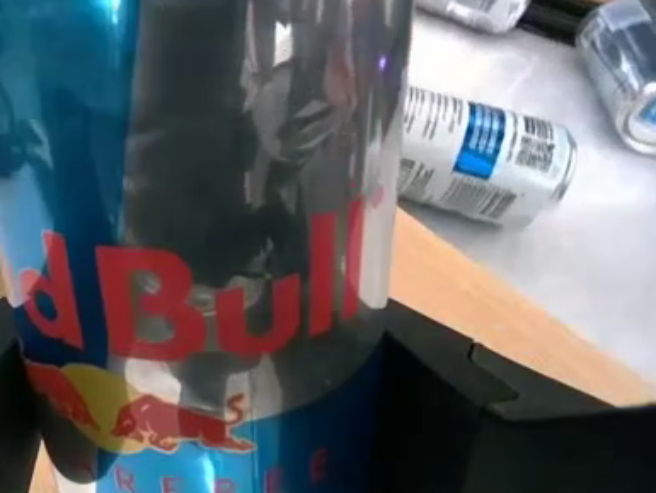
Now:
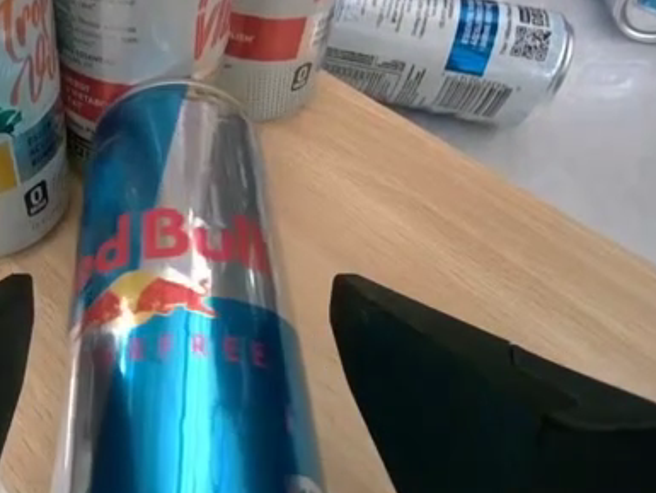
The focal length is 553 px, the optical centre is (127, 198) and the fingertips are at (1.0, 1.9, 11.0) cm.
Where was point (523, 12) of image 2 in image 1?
[529, 123]
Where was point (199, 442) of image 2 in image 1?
out of view
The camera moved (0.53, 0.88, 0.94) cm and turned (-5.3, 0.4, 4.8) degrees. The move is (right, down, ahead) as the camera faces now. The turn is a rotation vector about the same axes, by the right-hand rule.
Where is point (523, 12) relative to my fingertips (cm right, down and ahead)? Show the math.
Same point in image 1: (529, 123)
Lens distortion: small
With the camera's turn undone = (529, 123) rotated by (5.3, -0.4, -4.8) degrees = (521, 37)
Parallax in y = 37 − 12 = 25 px
Pixels from centre = 37 − 198 = -161 px
Depth = (focal length × move down − pixels from centre × move ahead) ÷ parallax = (553 × 0.88 − (-161) × 0.94) ÷ 25 = (486.64 − (-151.34)) ÷ 25 = 637.98 ÷ 25 = 25.5 cm
Right of the camera ≈ 18.5 cm
Down from the camera ≈ -8.7 cm
From the fingertips = (right, down, depth) − fingertips = (18.5, -8.7, 25.5) − (1.0, 1.9, 11.0) = (17.5, -10.6, 14.5) cm
Between the fingers? no
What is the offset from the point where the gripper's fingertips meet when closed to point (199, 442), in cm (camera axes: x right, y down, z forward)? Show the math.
Same point in image 1: out of view, so can't triangulate
Estimated depth ≈ 8.6 cm
Right of the camera = (x − centre x) × depth ÷ focal length = (199 − 127) × 8.6 ÷ 553 = 1.1 cm
Down from the camera = (y − centre y) × depth ÷ focal length = (442 − 198) × 8.6 ÷ 553 = 3.8 cm
From the fingertips = (right, down, depth) − fingertips = (1.1, 3.8, 8.6) − (1.0, 1.9, 11.0) = (0.1, 1.9, -2.4) cm
Between the fingers? maybe
